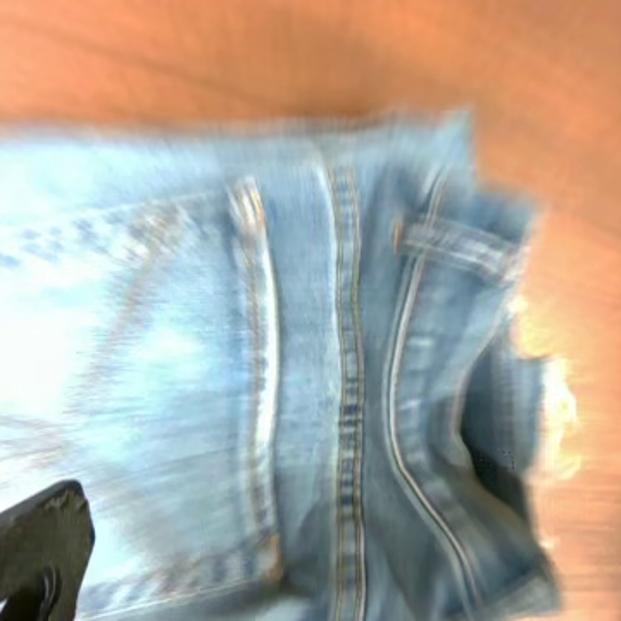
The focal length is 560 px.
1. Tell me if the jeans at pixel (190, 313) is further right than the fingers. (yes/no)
no
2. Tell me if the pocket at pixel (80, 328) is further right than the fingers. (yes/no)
no
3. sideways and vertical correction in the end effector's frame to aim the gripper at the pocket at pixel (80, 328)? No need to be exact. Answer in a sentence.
It's 109 millimetres left and 27 millimetres down in the gripper's frame.
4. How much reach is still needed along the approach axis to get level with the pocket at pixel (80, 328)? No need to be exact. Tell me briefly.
Estimated 117 millimetres.
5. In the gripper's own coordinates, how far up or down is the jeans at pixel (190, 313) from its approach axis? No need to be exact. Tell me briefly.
Go 30 millimetres down.
